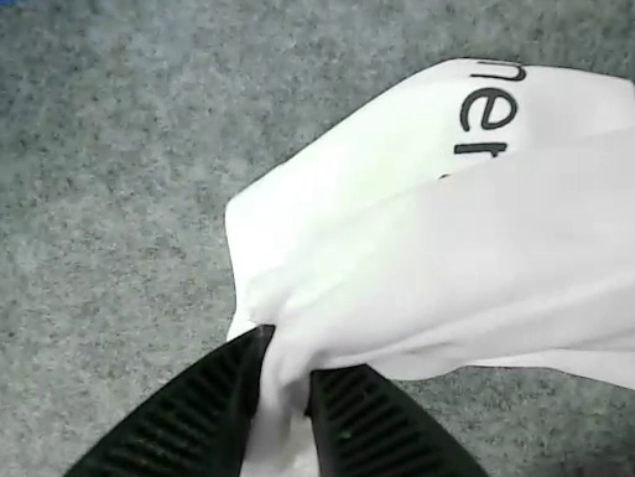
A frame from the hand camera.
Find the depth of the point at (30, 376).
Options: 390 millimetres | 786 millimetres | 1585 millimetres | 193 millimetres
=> 193 millimetres
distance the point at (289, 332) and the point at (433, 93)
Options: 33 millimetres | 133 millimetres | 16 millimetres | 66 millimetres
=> 66 millimetres
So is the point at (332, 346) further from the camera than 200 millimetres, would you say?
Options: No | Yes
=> No
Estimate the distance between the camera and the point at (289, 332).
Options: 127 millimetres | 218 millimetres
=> 127 millimetres
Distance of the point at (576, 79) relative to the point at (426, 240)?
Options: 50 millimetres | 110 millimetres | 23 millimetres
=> 50 millimetres
